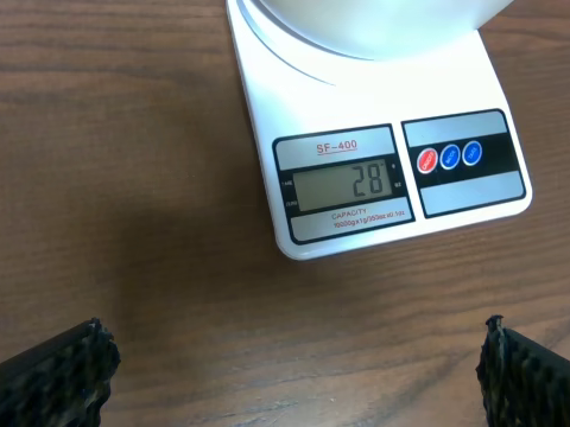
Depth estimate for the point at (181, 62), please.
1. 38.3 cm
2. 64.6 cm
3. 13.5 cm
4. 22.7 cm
4.
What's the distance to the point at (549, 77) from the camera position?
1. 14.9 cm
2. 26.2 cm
2.
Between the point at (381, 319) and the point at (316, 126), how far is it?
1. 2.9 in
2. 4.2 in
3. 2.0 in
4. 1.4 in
2.
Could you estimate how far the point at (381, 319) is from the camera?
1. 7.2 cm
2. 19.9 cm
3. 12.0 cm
2.
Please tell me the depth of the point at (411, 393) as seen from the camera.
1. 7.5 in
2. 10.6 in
1.
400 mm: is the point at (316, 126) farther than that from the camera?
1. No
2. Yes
1.
